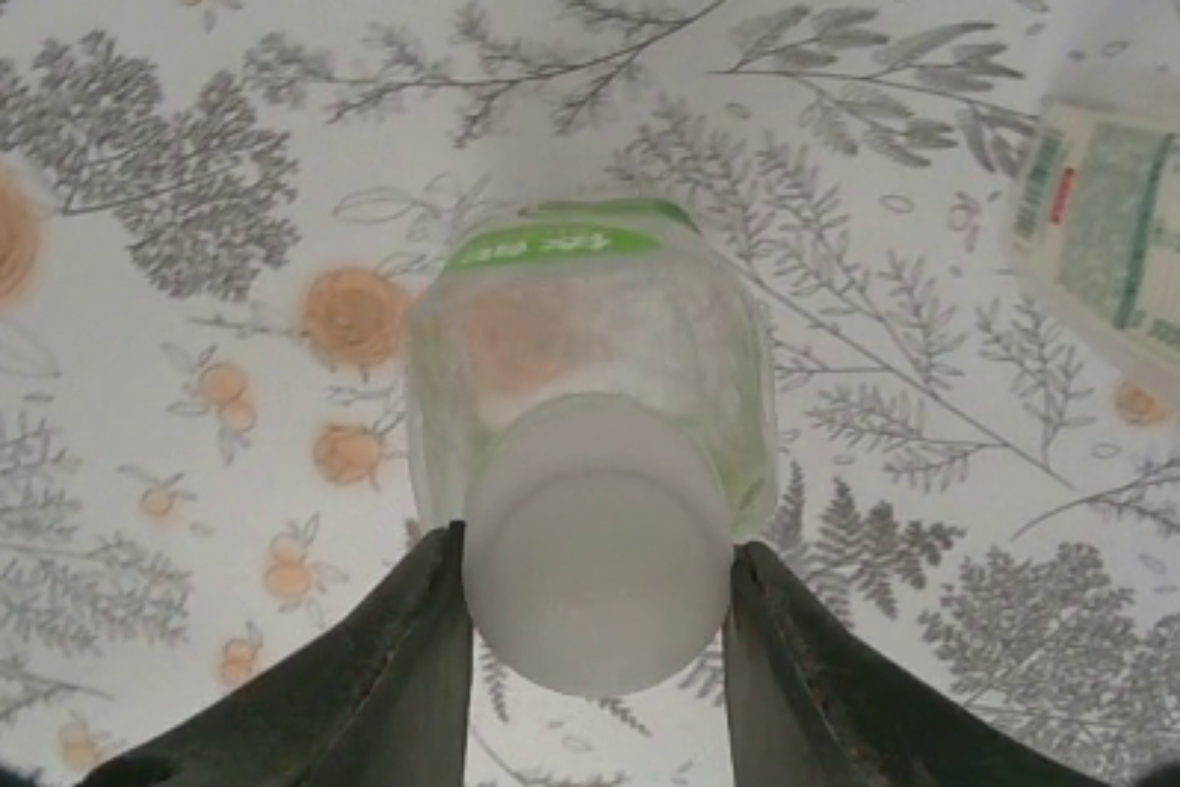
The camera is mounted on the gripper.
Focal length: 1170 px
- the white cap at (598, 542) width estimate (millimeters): 31
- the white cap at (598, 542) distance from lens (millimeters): 133
